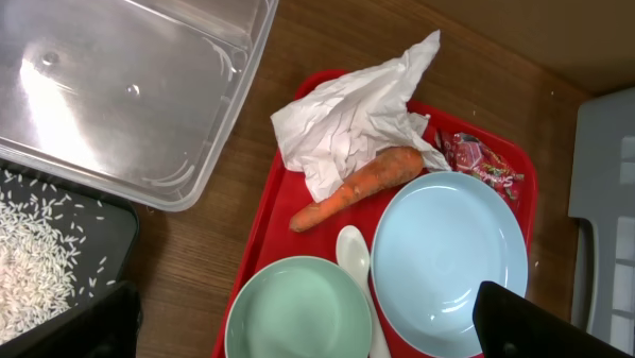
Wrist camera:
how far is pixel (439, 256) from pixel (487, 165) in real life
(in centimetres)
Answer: About 12.1 centimetres
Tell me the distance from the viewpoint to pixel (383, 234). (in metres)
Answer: About 0.347 metres
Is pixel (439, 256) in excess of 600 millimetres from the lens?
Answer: No
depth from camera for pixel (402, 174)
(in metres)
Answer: About 0.330 metres
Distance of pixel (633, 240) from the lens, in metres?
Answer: About 0.361 metres
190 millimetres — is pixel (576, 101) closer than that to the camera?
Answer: No
